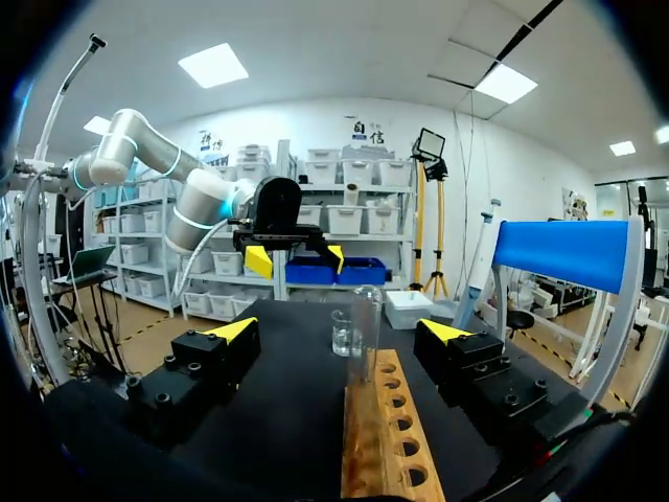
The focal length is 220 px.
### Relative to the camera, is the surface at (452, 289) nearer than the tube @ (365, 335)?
No.

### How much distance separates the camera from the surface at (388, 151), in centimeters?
Close to 228.3 cm.

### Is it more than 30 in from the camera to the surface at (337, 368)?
No.

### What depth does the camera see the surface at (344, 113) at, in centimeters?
That's 226.7 cm.

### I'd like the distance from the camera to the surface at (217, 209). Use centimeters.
Depth: 38.4 cm.

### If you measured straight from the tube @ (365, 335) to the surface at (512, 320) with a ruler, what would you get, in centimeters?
Around 178.8 cm.

